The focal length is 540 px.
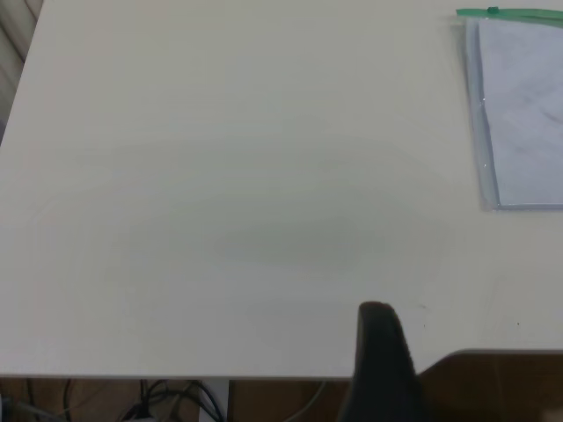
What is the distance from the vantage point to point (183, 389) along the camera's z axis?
1.294m

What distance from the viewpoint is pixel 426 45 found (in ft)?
1.943

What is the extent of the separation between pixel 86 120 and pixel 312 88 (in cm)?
23.6

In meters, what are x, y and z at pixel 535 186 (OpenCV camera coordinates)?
(0.234, -0.029, 0.514)

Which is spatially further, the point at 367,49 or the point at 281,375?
the point at 367,49

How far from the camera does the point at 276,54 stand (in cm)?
59.2

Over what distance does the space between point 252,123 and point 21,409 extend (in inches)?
42.89

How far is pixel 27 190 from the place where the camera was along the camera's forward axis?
52.3cm

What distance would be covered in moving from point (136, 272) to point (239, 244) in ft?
0.310

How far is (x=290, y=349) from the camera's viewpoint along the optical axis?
1.478 ft

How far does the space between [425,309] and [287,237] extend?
0.448ft

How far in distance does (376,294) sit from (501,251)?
121 millimetres

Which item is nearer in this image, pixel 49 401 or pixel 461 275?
pixel 461 275

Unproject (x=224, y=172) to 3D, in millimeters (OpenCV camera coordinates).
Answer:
(-62, -44, 528)

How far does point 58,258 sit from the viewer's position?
491 millimetres

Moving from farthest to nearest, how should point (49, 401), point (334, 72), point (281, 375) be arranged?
point (49, 401)
point (334, 72)
point (281, 375)

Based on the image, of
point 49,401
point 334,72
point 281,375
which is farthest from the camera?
point 49,401

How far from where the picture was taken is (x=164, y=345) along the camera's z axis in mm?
453

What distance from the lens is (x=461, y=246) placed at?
0.490 m

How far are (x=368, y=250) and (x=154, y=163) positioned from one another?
226 mm

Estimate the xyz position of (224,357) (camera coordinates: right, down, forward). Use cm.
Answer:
(-5.2, 11.6, 44.8)

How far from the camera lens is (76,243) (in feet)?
1.631

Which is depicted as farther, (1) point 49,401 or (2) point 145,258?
(1) point 49,401
